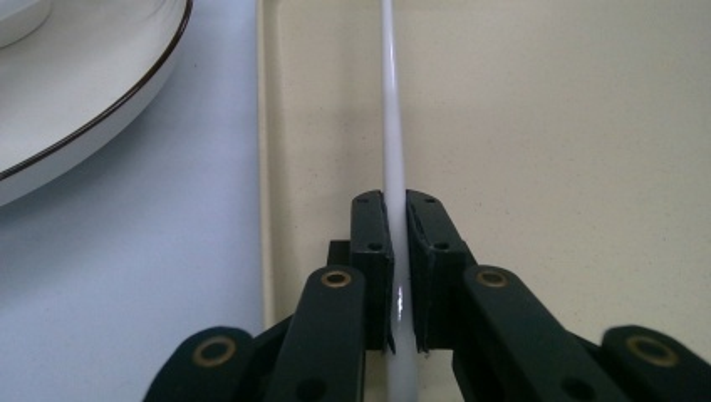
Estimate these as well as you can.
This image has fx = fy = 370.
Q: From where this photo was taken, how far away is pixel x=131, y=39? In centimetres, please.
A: I'd estimate 14.5 cm.
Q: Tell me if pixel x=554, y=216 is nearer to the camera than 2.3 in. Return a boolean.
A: False
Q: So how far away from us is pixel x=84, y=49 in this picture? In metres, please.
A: The depth is 0.142 m.
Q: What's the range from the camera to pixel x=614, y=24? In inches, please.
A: 7.6 in from the camera.
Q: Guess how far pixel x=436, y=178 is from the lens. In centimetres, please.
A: 13.0 cm.
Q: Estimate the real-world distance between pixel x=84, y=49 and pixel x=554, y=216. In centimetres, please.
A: Around 18.8 cm, point to point.
